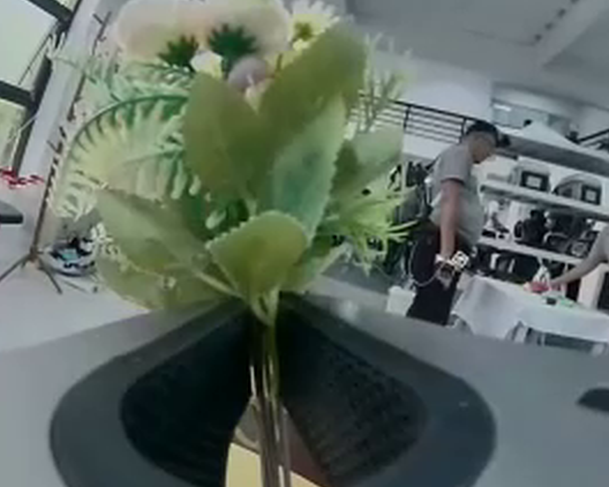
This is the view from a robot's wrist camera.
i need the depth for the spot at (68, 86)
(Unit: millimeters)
2243 millimeters
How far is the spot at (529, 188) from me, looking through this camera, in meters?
2.657 meters
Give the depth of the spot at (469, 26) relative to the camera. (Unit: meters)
2.767 meters
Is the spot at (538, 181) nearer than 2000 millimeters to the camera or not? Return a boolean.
false
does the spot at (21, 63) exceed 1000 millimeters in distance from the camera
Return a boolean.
true
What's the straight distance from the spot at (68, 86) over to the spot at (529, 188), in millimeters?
3912 millimeters
